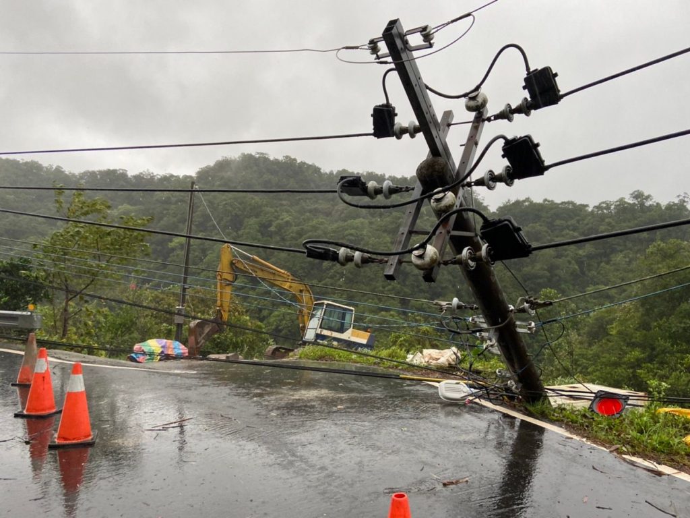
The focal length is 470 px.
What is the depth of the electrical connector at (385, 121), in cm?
493.0
